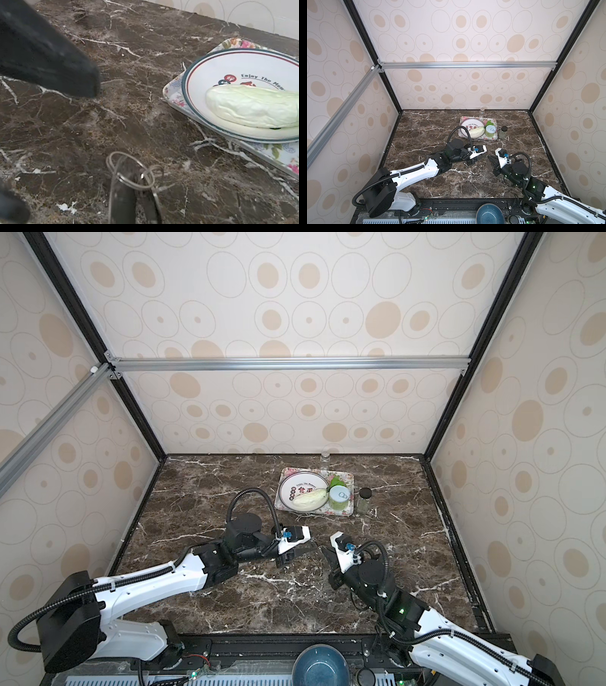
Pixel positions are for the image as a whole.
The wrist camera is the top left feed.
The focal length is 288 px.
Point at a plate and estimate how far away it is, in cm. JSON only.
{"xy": [258, 66], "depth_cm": 46.0}
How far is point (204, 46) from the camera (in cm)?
54.4
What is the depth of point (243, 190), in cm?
31.7
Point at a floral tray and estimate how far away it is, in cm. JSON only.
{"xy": [294, 168], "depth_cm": 33.1}
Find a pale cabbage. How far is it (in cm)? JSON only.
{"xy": [258, 107], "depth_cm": 34.4}
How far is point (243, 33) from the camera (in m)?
0.576
